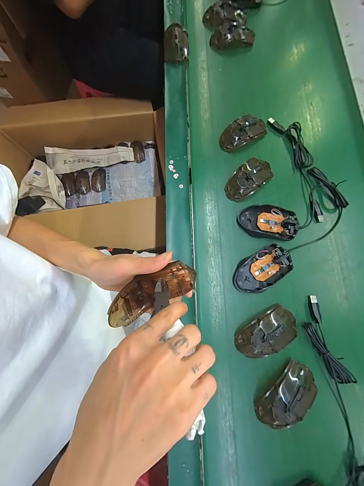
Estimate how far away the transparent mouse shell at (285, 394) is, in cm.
29.4
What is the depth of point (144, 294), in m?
0.214
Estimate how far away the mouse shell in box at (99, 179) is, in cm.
80.8
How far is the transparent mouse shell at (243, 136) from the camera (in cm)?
40.0
